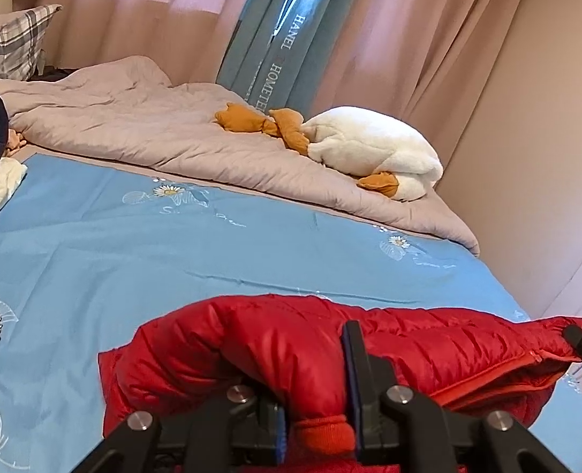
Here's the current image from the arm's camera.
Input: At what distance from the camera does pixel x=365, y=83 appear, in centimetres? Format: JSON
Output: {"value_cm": 141.9}
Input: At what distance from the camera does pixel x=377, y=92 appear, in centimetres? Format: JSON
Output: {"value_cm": 144.9}
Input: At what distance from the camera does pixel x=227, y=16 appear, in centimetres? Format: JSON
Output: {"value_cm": 115.0}
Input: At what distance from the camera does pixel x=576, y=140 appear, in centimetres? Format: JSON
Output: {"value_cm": 91.7}
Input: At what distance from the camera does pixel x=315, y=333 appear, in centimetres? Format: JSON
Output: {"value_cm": 9.4}
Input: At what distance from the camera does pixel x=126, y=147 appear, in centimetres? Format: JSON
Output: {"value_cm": 68.9}
